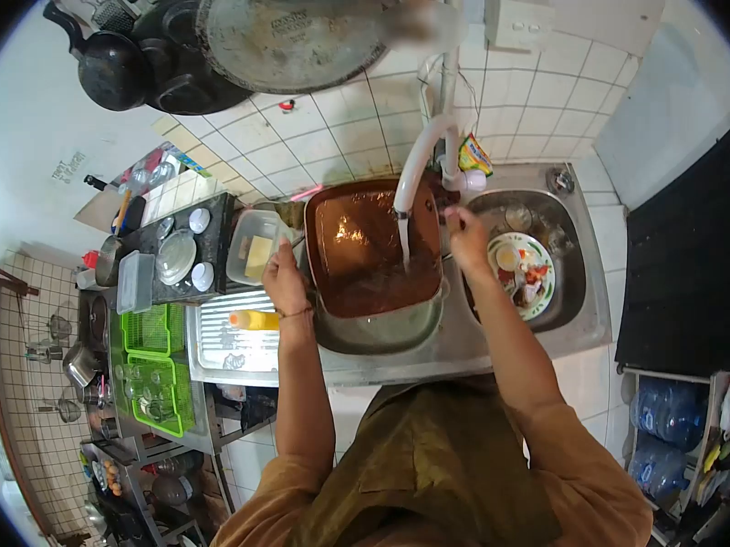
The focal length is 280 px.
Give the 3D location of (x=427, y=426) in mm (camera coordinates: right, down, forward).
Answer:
(86, 210, 338)

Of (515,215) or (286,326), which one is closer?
(286,326)

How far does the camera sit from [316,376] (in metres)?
0.38

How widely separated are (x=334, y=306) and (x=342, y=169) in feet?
1.11

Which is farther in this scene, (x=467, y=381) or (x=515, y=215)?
(x=515, y=215)

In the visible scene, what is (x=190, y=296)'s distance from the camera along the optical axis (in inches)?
23.65

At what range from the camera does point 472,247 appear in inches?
17.08

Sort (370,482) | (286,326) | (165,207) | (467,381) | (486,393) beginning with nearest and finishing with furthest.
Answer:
(370,482), (286,326), (486,393), (467,381), (165,207)

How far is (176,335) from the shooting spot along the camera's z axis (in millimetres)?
923

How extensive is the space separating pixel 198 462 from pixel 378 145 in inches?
75.31

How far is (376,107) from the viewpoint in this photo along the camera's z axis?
0.45m

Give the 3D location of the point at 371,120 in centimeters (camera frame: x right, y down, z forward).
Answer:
(1.1, -29.7, 48.8)

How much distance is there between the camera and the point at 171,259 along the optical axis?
584mm

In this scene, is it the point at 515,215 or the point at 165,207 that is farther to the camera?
the point at 165,207

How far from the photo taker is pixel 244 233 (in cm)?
65.4

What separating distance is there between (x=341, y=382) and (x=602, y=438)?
153.0 cm

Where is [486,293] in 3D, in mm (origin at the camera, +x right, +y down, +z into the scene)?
(188, 31, 407)

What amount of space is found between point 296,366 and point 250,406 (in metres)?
0.56

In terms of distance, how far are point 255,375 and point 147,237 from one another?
55.6cm

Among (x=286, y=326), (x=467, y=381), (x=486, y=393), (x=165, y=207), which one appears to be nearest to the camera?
(x=286, y=326)

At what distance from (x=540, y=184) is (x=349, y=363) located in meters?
0.67

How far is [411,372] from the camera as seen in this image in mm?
588

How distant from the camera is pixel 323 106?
17.08 inches
